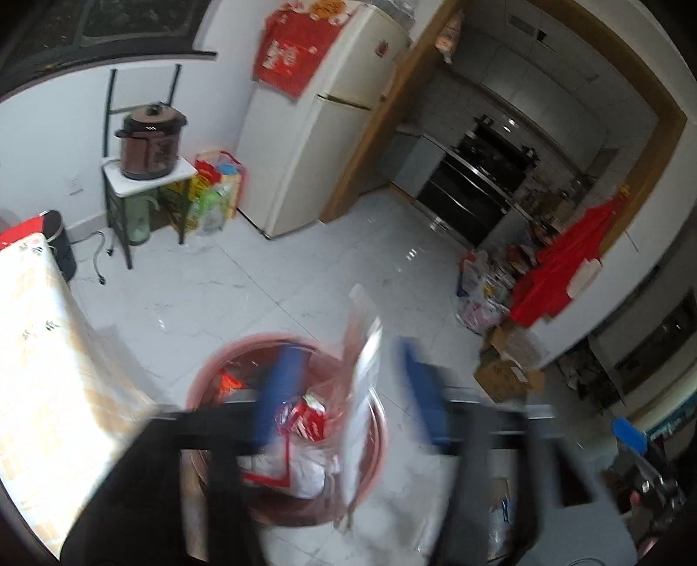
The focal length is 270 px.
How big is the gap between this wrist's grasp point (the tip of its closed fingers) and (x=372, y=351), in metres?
0.02

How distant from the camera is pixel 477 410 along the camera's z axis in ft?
0.20

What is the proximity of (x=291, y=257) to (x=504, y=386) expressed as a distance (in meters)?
1.55

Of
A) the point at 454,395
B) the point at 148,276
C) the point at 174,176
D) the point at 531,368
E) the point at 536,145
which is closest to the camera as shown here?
the point at 454,395

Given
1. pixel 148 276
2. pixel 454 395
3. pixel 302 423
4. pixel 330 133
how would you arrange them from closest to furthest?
1. pixel 454 395
2. pixel 302 423
3. pixel 148 276
4. pixel 330 133

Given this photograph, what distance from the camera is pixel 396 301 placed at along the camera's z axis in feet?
5.48

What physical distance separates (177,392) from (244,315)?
0.47m

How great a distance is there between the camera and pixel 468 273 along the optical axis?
6.786 feet

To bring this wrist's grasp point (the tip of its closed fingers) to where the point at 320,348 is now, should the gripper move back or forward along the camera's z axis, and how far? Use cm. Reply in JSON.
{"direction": "forward", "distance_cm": 24.3}

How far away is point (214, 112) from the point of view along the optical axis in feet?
3.78

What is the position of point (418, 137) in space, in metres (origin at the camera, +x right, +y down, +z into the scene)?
(0.733, -1.496, 2.485)

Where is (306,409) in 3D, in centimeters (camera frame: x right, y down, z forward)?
(-6.0, 18.3, 34.3)

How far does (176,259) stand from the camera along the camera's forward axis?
1.14 m

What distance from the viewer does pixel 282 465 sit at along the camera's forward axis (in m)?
0.29

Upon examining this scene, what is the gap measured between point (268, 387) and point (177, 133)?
109.8 cm

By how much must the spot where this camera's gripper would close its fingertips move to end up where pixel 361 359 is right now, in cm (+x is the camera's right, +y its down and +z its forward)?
(0.6, -0.2, -2.3)

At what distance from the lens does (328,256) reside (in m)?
1.66

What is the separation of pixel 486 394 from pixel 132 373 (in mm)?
1930

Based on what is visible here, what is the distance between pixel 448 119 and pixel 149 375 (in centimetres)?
351.6

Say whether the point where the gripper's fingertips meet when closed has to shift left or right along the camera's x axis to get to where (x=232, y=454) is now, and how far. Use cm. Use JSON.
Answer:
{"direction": "left", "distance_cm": 2.9}

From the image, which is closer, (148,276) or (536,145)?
(148,276)

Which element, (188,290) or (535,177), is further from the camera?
(535,177)

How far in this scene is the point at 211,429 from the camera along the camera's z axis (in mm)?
60

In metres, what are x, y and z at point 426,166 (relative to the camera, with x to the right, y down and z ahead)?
(0.842, -1.227, 2.661)

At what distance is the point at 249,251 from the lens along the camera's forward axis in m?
1.40

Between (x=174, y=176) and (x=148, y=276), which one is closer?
(x=174, y=176)

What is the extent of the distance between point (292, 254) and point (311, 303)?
1.161 feet
